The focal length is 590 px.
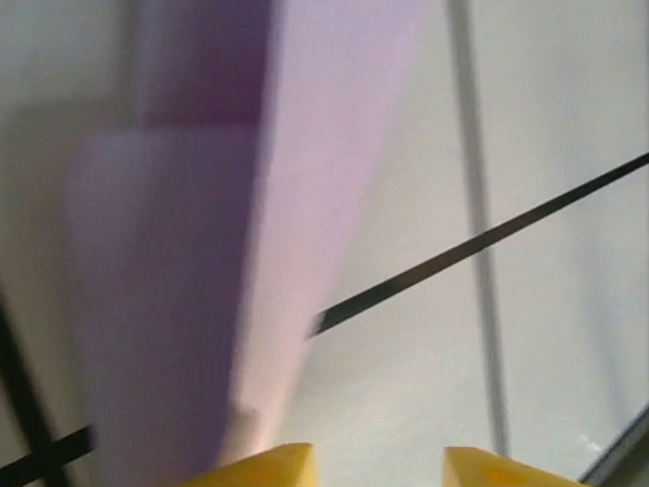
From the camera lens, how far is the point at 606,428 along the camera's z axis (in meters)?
0.200

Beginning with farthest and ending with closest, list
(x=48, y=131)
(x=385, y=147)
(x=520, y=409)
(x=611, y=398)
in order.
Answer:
(x=611, y=398)
(x=520, y=409)
(x=385, y=147)
(x=48, y=131)

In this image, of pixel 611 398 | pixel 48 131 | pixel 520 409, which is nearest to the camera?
pixel 48 131

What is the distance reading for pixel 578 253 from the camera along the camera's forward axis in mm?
171

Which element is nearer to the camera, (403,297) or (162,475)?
(162,475)

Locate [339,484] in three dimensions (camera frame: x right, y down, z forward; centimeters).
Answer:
(0.3, 5.0, 12.1)

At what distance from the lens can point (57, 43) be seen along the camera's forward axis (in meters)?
0.080

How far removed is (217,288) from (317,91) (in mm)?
39

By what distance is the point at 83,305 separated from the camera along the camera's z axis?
3.36 inches

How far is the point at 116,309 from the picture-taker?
8.8 centimetres

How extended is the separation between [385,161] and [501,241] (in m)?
0.046

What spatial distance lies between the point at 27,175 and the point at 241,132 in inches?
1.27

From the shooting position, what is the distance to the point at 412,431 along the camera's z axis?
0.134 metres

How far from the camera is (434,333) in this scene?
0.441 ft

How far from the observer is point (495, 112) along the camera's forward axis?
0.138 m

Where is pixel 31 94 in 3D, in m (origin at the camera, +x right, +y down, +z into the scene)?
(-0.037, -0.019, 0.078)

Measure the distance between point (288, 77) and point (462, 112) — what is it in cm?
4.7

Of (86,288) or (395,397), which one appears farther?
(395,397)

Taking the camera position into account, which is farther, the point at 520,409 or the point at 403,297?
the point at 520,409

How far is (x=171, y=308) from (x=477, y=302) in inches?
3.13

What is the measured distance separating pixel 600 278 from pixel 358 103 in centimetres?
11.6

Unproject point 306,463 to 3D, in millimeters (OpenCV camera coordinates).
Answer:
(-2, 31, 82)

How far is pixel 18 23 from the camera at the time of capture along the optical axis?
0.251ft
